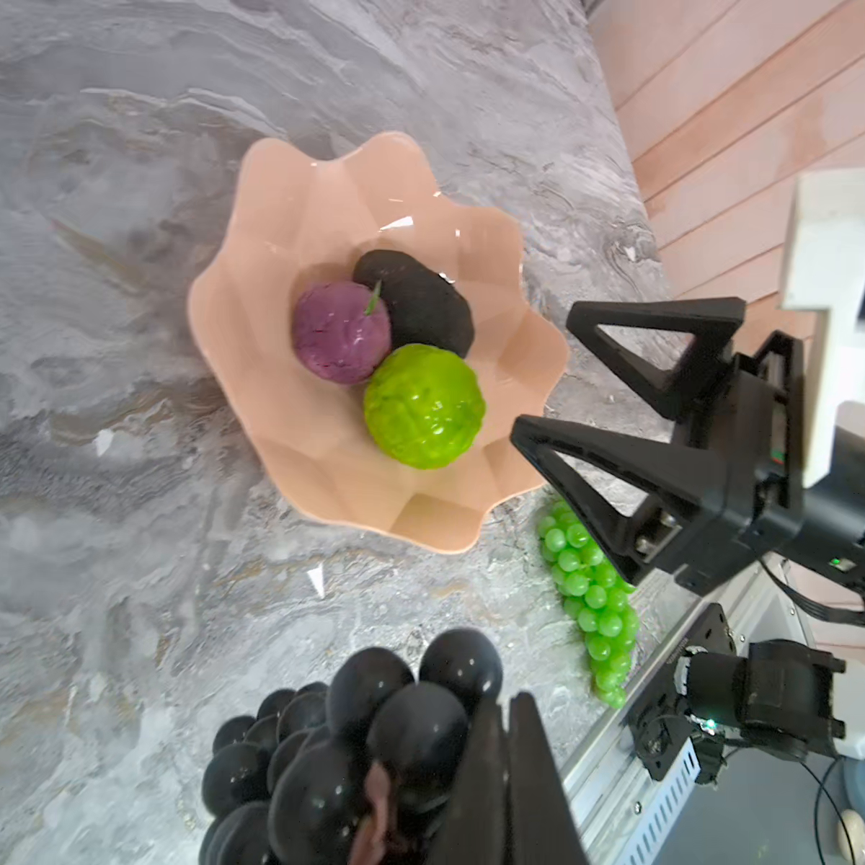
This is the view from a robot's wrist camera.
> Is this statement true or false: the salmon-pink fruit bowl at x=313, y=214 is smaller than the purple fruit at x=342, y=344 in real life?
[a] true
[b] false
[b] false
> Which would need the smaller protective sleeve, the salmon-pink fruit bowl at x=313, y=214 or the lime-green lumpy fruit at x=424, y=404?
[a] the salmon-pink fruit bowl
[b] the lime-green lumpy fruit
[b] the lime-green lumpy fruit
